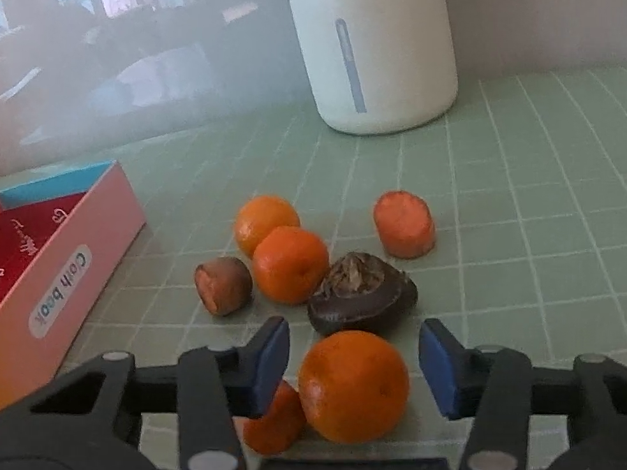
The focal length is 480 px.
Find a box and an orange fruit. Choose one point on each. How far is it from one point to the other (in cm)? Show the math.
Box: at (9, 322), depth ≈ 19.4 cm
Orange fruit: at (353, 379), depth ≈ 15.0 cm
Offset in the image plane ≈ 17.9 cm
Depth offset = 19.4 - 15.0 = 4.4 cm
Distance = √(offset in the image plane² + depth offset²) = √(17.9² + 4.4²) = 18.4 cm
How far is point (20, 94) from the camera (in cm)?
54.0
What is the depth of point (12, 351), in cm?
19.3
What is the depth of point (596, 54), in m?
0.418
